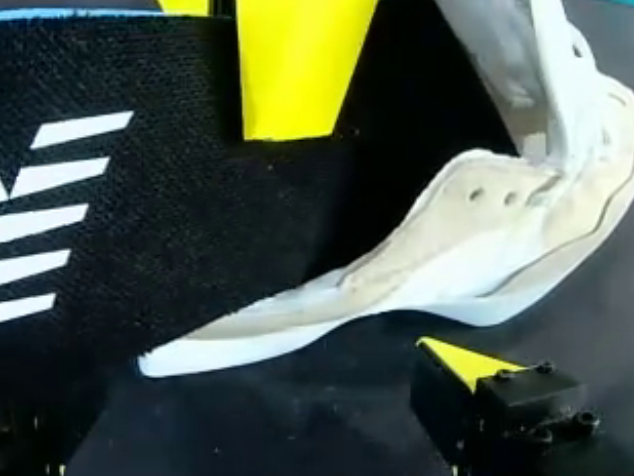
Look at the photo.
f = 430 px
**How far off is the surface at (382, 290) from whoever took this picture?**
0.113m

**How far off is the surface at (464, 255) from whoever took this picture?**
0.116m

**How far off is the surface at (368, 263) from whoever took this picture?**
0.104m

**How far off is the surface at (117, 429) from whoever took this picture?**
0.165m

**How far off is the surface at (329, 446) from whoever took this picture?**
0.173m

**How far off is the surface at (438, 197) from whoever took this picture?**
0.096m

